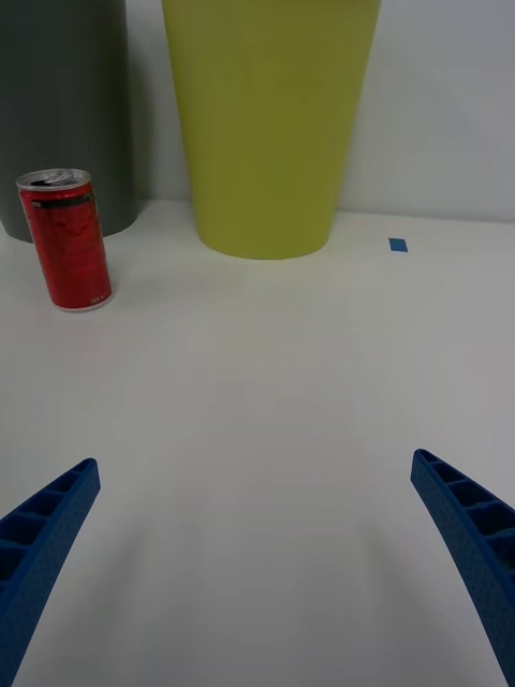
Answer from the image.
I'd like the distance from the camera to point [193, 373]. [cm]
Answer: Roughly 29.8cm.
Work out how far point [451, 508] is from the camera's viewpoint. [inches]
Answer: Roughly 4.6in.
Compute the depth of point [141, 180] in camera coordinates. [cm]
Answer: Roughly 58.8cm.
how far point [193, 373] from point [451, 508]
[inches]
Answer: Roughly 8.2in.
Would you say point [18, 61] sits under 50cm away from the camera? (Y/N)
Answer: Y.
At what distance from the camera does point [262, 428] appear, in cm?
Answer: Roughly 25.8cm.
